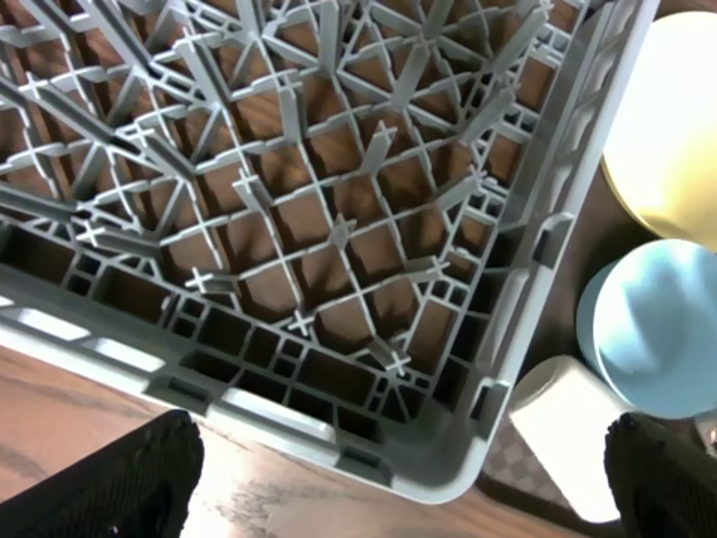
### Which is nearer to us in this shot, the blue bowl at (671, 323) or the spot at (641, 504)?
the spot at (641, 504)

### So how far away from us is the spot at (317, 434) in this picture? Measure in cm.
approximately 25.1 cm

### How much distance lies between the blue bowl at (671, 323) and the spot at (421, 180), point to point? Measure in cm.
approximately 22.0 cm

